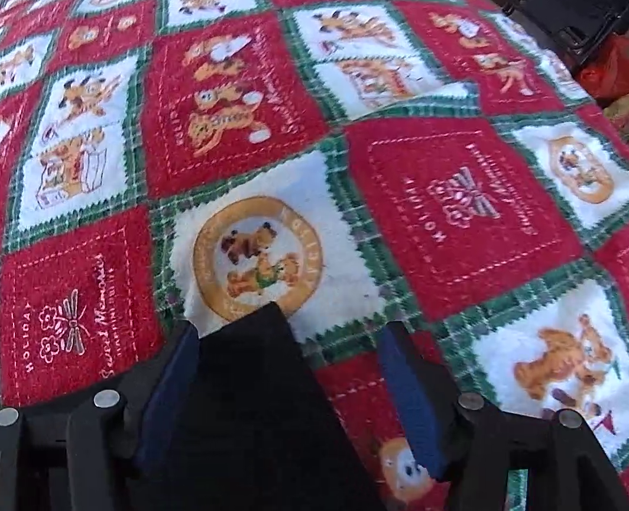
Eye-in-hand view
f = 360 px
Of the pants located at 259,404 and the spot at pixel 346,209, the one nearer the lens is the pants located at 259,404.
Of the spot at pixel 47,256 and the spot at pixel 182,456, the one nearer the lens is the spot at pixel 182,456.
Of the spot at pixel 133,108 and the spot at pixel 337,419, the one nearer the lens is the spot at pixel 337,419.
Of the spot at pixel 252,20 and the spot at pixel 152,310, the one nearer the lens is the spot at pixel 152,310.
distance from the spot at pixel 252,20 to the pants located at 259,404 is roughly 24.7 cm
